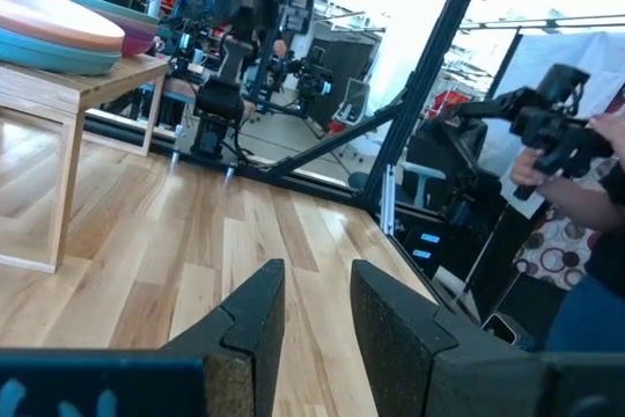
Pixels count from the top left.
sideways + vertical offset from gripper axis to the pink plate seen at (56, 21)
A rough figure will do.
Left by 19 centimetres, up by 10 centimetres

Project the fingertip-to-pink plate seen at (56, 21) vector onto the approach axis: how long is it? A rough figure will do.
22 centimetres

